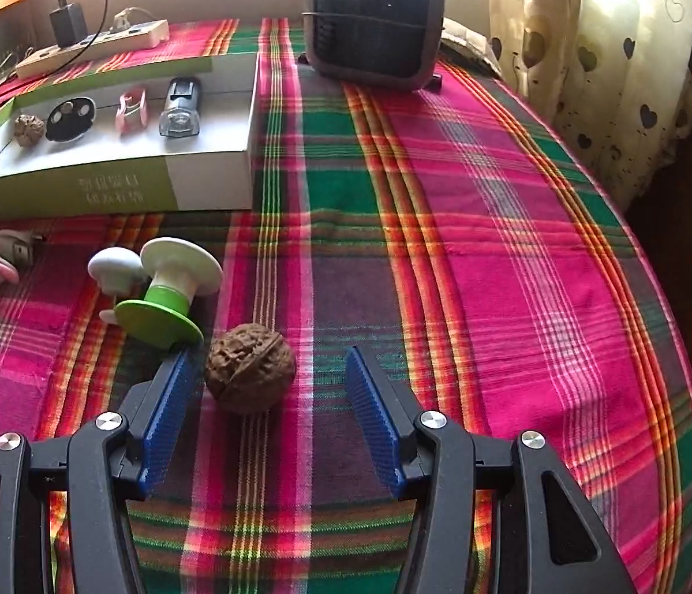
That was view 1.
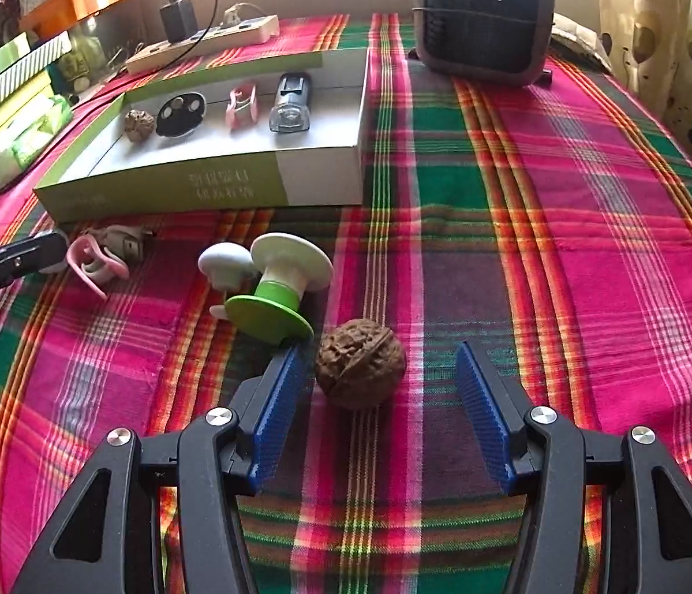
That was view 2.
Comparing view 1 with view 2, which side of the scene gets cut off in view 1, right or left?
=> Left
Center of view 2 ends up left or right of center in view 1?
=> Left
